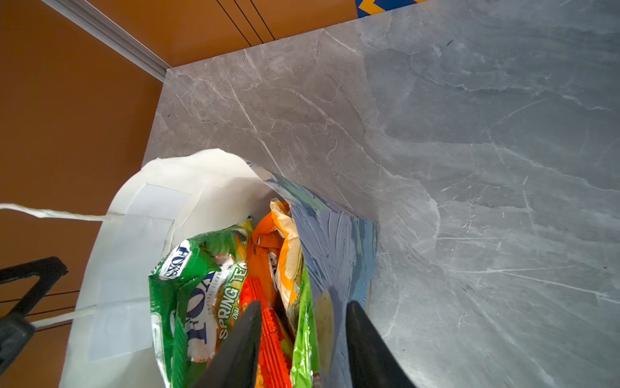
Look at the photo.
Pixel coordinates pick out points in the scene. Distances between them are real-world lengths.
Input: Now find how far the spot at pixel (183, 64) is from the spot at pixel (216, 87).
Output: Somewhere around 21.9 centimetres.
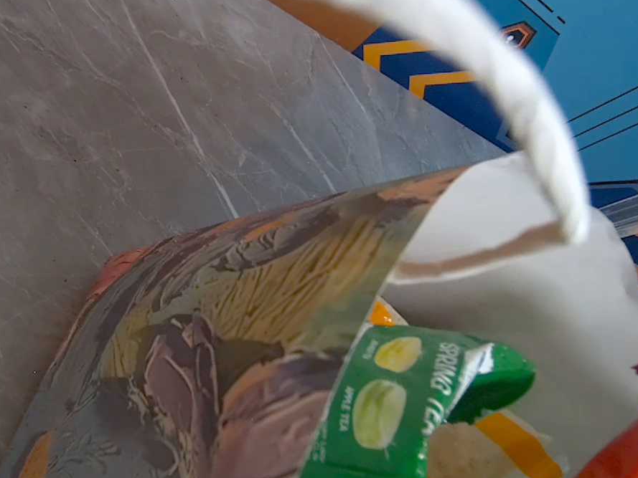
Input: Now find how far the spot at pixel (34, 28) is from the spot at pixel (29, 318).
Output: Somewhere around 21.8 centimetres.
